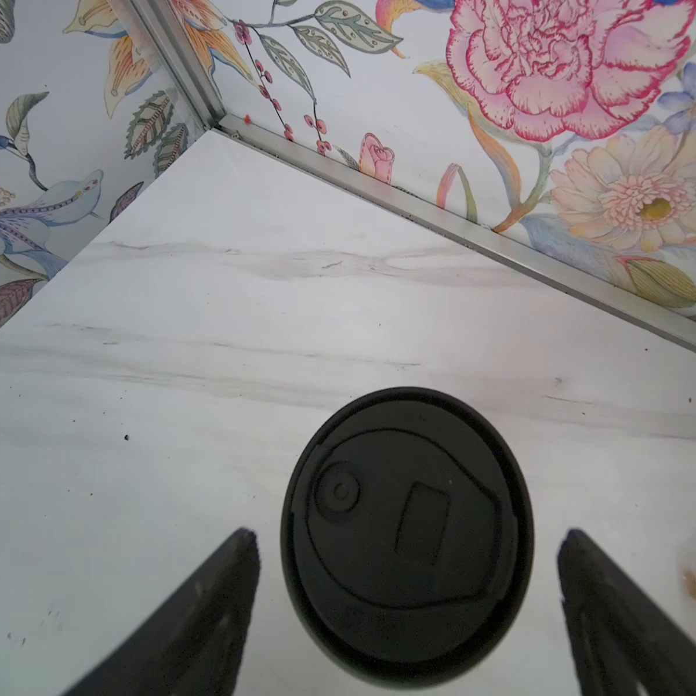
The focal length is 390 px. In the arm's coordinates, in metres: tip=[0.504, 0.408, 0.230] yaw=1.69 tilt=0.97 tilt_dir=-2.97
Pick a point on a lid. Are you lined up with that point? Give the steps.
Lid: pixel (406, 536)
Going straight down, the gripper lands at: (415, 557)
Offset right in the image ~ -0.002 m
Offset up in the image ~ 0.005 m
Image right, in the arm's axes = (cos(yaw), sin(yaw)) = (cos(1.69), sin(1.69)) = (-0.119, 0.993)
Image up, in the arm's axes = (-sin(yaw), cos(yaw)) = (-0.993, -0.119)
Move = offset right * image right + offset up * image up = -0.002 * (-0.119, 0.993) + 0.005 * (-0.993, -0.119) = (-0.005, -0.003) m
New position = tip + move = (0.504, 0.408) + (-0.005, -0.003) = (0.499, 0.405) m
Length of the move = sqrt((-0.005)**2 + (-0.003)**2) = 0.006 m
Lined up (within 0.02 m)? 0.006 < 0.02, so yes
